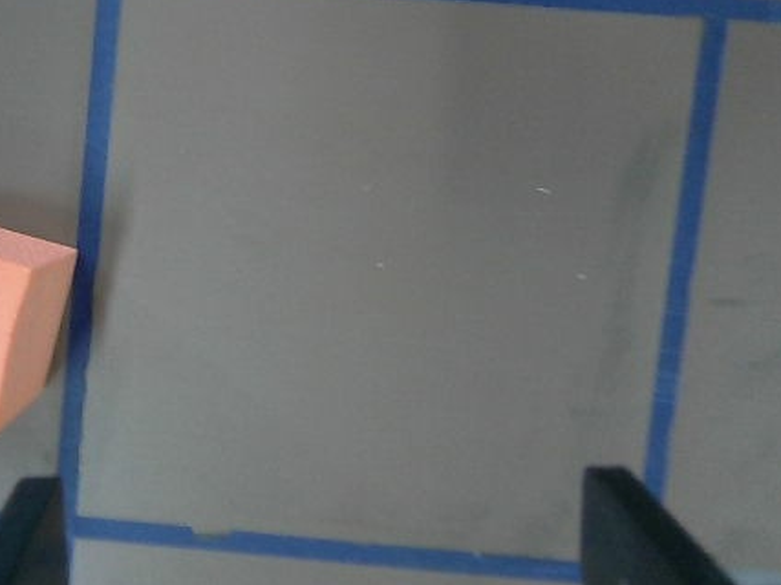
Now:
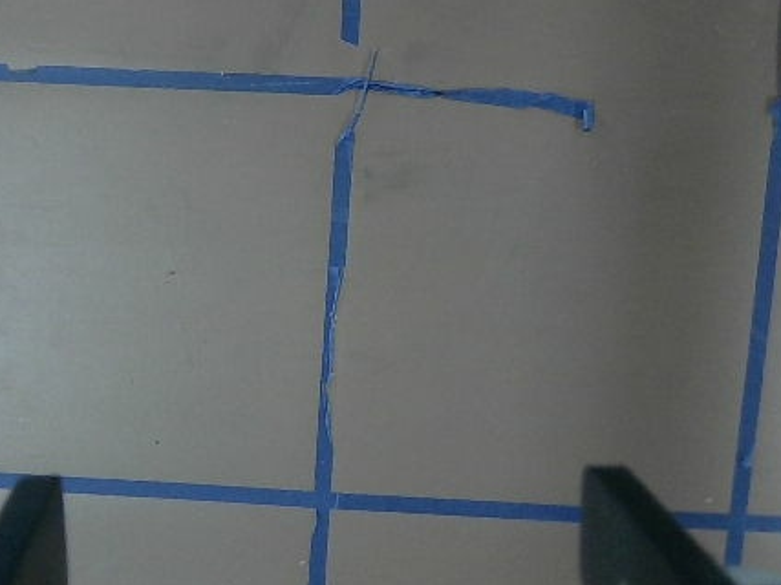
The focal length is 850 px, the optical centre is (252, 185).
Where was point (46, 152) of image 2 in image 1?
out of view
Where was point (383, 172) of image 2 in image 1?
out of view
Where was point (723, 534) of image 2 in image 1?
out of view
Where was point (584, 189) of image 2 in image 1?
out of view
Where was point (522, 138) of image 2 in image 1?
out of view
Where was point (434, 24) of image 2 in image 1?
[763, 506]
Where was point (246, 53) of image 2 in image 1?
[511, 529]
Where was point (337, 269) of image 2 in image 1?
out of view
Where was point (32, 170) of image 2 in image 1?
out of view
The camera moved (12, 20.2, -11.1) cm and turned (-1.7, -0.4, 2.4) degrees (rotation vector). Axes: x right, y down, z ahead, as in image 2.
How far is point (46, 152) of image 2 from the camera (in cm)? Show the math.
Same point in image 1: out of view, so can't triangulate
Depth by eye ≈ 48.0 cm
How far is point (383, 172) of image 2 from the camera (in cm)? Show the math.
Same point in image 1: out of view, so can't triangulate
Depth by eye ≈ 47.4 cm
